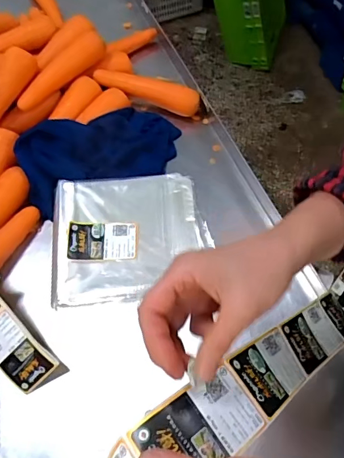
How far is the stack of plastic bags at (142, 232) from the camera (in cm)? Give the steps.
Edge pixels: (52, 242), (214, 242)
Physical span: about 24.8 cm
Span in pixels = 214 - 52 = 162 px
Focal length: about 420 px
Depth = focal length * physical span / span in pixels = 420 * 24.8 / 162 = 64.3 cm
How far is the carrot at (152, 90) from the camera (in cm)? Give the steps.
Edge pixels: (95, 70), (197, 110)
Physical span: about 20.9 cm
Span in pixels = sqrt((197 - 95)^2 + (110 - 70)^2) = 110 px
Depth = focal length * physical span / span in pixels = 420 * 20.9 / 110 = 79.8 cm
